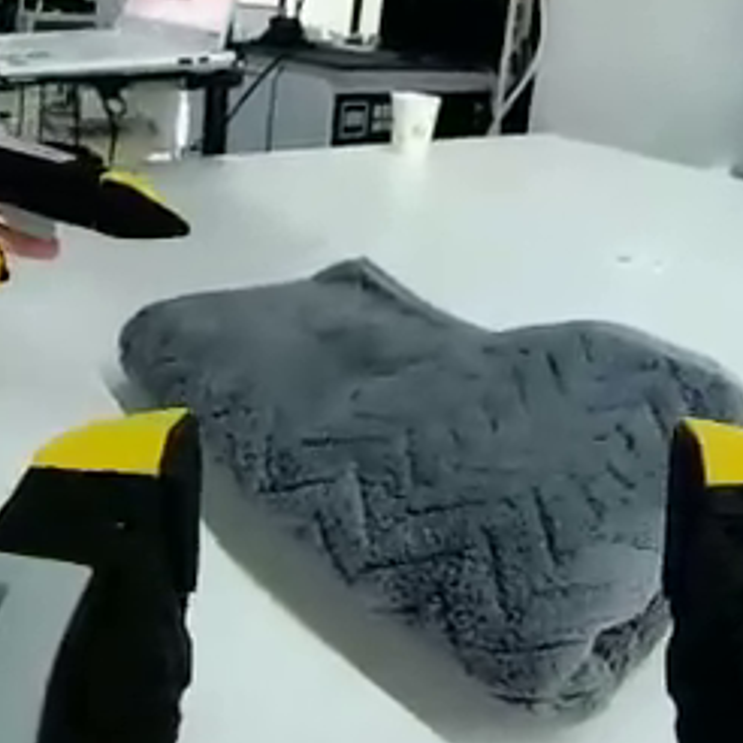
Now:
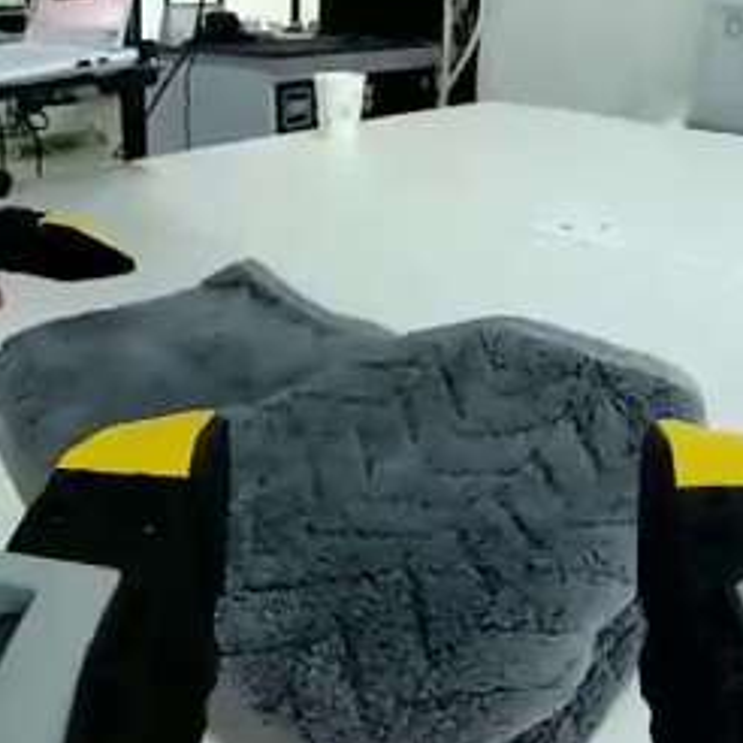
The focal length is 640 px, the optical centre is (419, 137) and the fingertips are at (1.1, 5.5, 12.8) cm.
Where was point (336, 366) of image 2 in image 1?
[455, 352]
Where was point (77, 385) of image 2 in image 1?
[222, 351]
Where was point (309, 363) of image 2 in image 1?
[428, 348]
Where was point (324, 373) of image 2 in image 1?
[444, 356]
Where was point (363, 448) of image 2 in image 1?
[486, 413]
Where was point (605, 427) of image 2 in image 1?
[673, 411]
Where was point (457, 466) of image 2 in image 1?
[561, 431]
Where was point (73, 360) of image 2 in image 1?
[214, 329]
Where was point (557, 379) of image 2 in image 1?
[638, 370]
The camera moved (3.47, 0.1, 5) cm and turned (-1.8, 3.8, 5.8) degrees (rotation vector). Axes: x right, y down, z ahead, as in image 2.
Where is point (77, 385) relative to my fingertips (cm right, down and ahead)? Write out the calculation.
Same point in image 1: (222, 351)
Lens distortion: too large to triangulate
Depth ≈ 18.9 cm
Right of the camera ≈ -12.0 cm
Down from the camera ≈ 8.7 cm
From the fingertips = (right, down, depth) - fingertips = (-12.0, 8.7, 18.9) - (1.1, 5.5, 12.8) = (-13.1, 3.2, 6.1) cm
Between the fingers? no
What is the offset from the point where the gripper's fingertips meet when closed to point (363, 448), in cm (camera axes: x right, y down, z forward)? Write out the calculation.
Same point in image 1: (486, 413)
Lens distortion: too large to triangulate
Depth ≈ 16.0 cm
Right of the camera ≈ -1.5 cm
Down from the camera ≈ 8.5 cm
From the fingertips = (right, down, depth) - fingertips = (-1.5, 8.5, 16.0) - (1.1, 5.5, 12.8) = (-2.6, 3.0, 3.2) cm
Between the fingers? no
